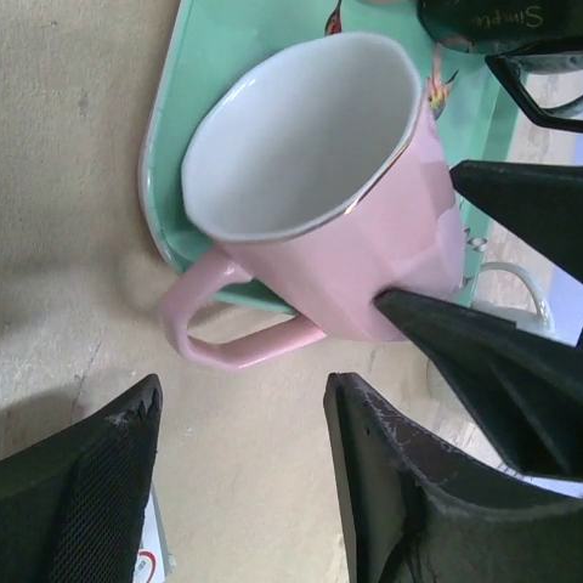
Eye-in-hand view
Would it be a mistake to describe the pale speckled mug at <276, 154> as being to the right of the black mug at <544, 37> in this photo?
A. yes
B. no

A

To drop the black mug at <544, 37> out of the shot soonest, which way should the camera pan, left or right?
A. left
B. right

A

